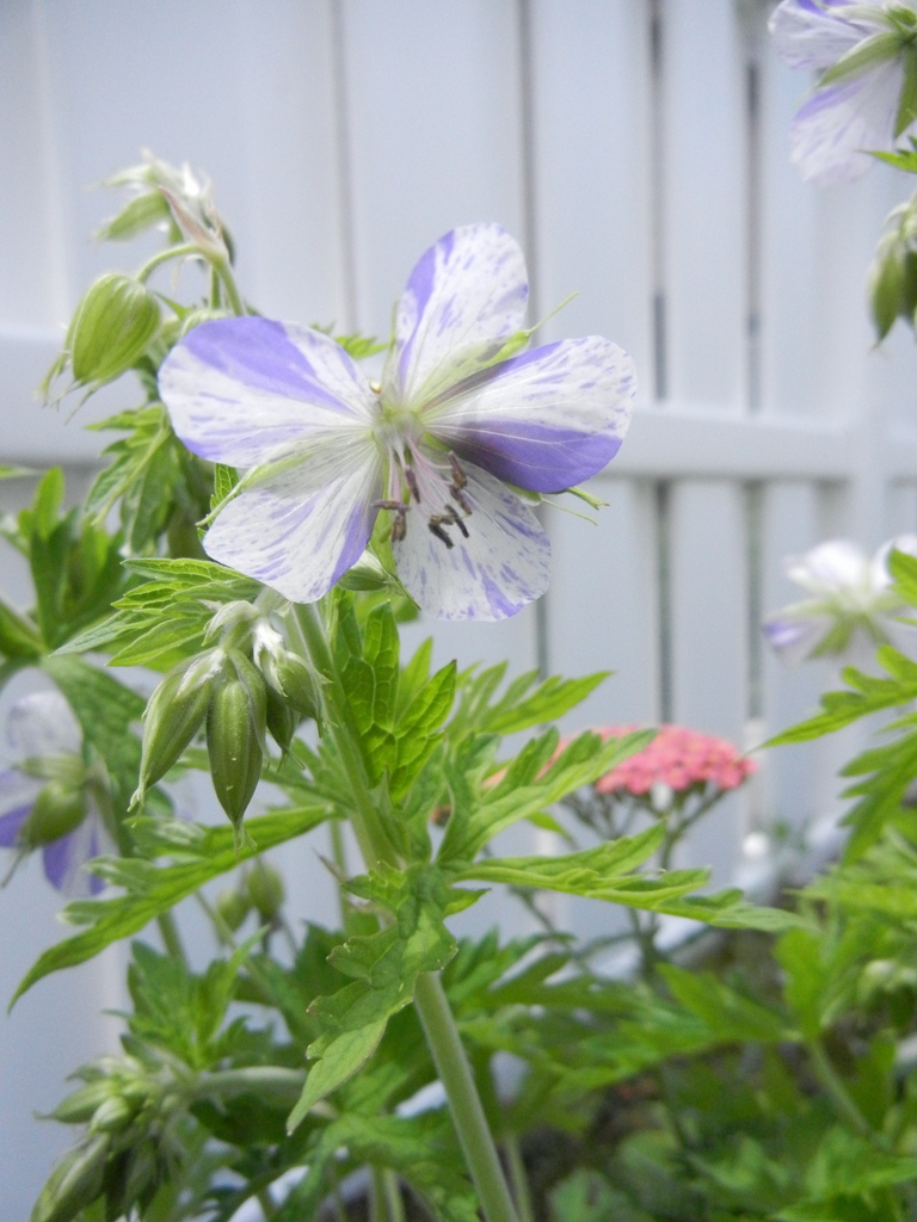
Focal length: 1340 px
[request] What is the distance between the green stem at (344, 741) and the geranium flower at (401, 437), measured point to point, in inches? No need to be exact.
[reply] 1 inch
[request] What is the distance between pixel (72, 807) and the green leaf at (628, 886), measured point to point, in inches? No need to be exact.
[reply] 3 inches
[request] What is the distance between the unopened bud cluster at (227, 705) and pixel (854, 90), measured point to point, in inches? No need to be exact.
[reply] 4 inches
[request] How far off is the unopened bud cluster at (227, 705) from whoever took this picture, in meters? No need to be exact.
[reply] 0.11 meters
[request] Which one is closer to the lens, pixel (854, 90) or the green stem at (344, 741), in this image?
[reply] the green stem at (344, 741)
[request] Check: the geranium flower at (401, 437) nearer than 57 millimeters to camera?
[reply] no
